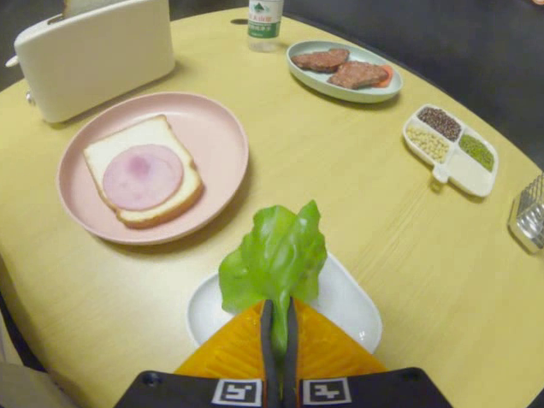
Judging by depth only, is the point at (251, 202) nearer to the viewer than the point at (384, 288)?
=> No
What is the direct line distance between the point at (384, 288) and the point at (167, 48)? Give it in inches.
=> Approximately 17.8 in
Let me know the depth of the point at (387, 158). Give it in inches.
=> Approximately 13.2 in
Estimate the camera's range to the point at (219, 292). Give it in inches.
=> Approximately 8.7 in
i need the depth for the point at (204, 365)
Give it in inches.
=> Approximately 3.3 in
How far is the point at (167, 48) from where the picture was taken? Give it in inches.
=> Approximately 13.1 in
